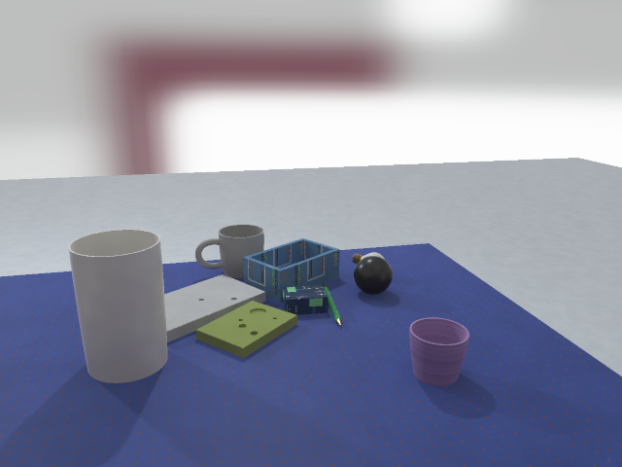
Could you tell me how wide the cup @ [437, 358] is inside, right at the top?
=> 5.8 cm
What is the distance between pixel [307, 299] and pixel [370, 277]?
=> 10.2 cm
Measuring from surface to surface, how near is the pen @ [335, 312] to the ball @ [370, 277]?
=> 4.1 cm
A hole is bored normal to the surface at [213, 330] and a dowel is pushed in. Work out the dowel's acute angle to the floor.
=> 89 deg
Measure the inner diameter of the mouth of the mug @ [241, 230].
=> 6.9 cm
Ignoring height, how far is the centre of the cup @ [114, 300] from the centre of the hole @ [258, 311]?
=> 17.2 cm
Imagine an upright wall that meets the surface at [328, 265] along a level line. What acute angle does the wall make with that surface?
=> 0 deg
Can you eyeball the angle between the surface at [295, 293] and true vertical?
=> 90 deg
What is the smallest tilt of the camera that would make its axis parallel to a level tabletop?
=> 18 deg
